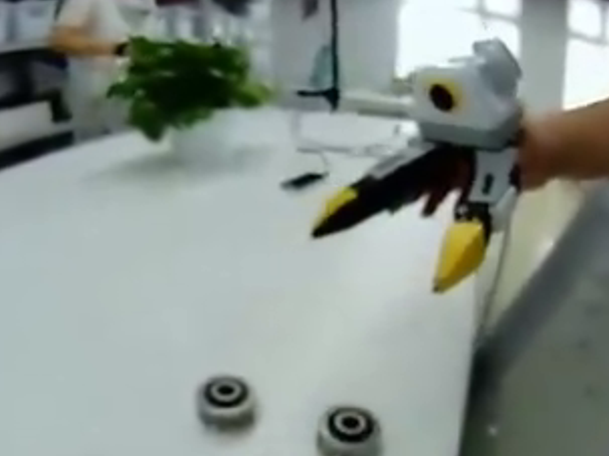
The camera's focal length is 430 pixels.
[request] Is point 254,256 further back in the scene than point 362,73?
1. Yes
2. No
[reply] 2
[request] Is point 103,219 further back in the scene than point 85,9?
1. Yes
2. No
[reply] 2
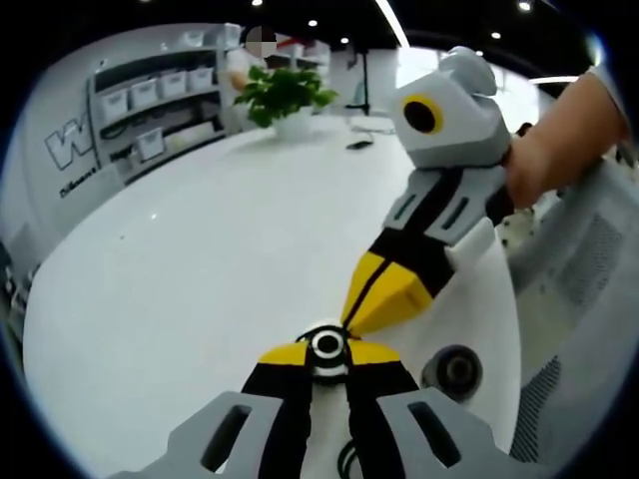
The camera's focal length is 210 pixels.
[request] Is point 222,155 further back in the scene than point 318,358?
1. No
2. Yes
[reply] 2
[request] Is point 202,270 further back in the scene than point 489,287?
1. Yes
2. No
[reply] 1
